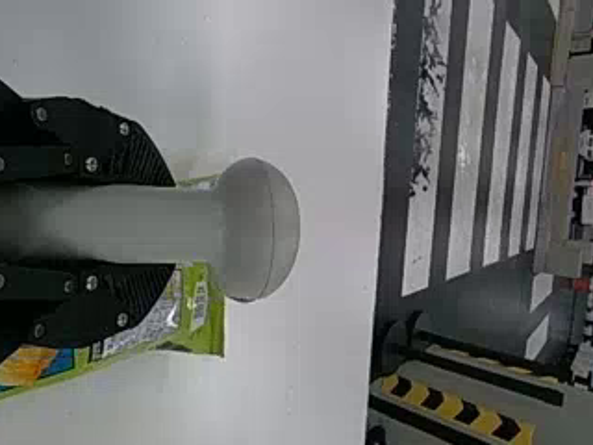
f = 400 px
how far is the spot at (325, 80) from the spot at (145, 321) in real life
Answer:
0.365 m
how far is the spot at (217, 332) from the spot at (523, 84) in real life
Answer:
4.858 m
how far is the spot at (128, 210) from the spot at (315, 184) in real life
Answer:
0.343 m
